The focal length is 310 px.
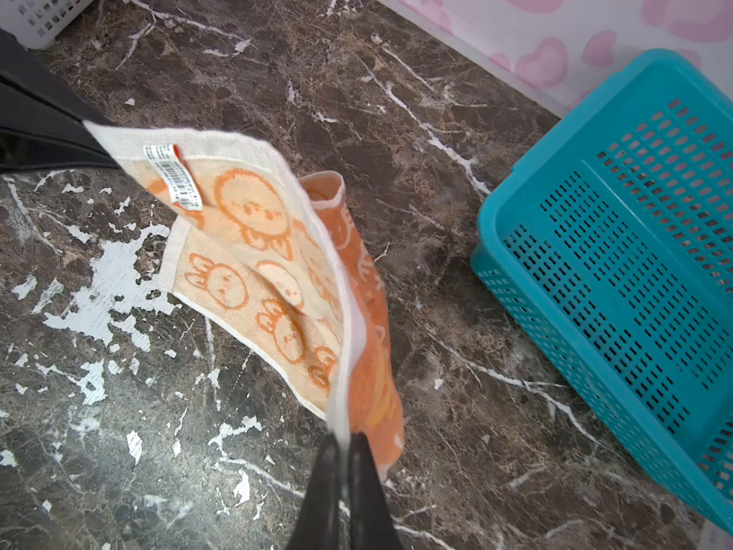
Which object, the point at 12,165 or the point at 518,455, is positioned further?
the point at 518,455

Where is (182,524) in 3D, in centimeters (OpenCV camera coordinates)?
(-16.8, 21.1, 26.4)

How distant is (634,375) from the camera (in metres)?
0.351

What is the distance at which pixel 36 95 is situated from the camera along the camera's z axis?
0.127 m

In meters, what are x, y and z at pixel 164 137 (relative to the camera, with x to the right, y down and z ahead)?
(-0.095, -0.060, 0.137)

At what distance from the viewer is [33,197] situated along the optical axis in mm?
292

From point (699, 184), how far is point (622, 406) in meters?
0.249

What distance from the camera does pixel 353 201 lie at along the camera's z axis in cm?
34.3

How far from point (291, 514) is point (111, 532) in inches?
6.29

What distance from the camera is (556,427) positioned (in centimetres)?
33.2

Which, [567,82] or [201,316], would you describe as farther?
[567,82]

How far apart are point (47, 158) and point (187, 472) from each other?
260 mm

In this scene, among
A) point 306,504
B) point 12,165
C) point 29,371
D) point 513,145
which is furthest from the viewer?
point 513,145

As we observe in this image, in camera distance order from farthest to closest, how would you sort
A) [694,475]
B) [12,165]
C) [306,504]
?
[694,475]
[12,165]
[306,504]

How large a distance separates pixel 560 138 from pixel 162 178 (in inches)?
11.54

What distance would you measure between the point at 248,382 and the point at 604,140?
449 millimetres

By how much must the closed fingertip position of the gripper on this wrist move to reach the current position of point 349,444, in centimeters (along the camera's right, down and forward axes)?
(0.4, -0.7, -0.9)

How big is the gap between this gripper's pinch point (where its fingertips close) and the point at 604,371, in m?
0.226

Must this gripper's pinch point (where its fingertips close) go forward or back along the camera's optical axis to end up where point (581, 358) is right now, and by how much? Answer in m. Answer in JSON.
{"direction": "forward", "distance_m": 0.141}

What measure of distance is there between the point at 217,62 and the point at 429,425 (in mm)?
446

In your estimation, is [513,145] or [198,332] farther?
[513,145]

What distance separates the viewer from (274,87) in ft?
1.164

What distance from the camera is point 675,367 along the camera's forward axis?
35.9 cm

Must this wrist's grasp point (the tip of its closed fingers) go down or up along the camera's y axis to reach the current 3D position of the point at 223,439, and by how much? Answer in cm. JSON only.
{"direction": "down", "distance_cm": 9.6}

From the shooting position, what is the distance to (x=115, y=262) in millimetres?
293

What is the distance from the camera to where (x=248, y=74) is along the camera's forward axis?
35.3 centimetres

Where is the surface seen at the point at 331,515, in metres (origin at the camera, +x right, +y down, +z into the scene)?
(-0.008, 0.047, 0.063)
